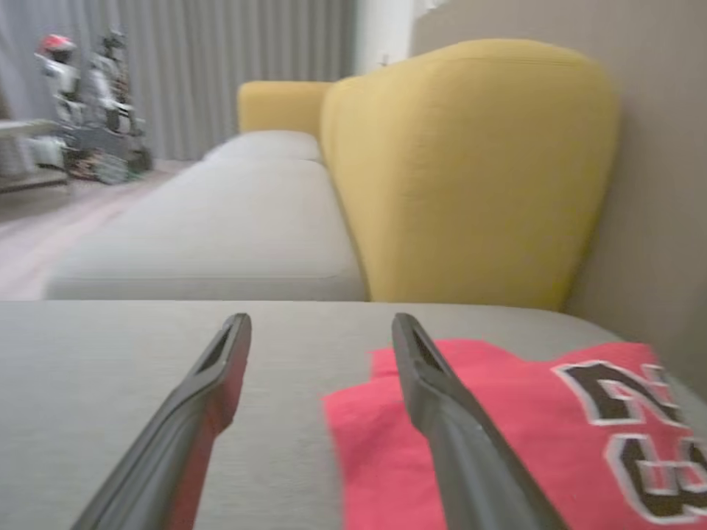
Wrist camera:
Which object has the greater depth, the surface at (320,99) or the surface at (691,465)?
surface at (320,99)
How far back from the lens is the surface at (136,23) in cm?
299.1
Estimate how far from the lens the surface at (536,241) is. Use cm.
55.9
Let me know the depth of the folded red garment at (523,413). Use cm.
20.1
Which is at less depth: the surface at (414,475) or the surface at (330,39)?
surface at (414,475)
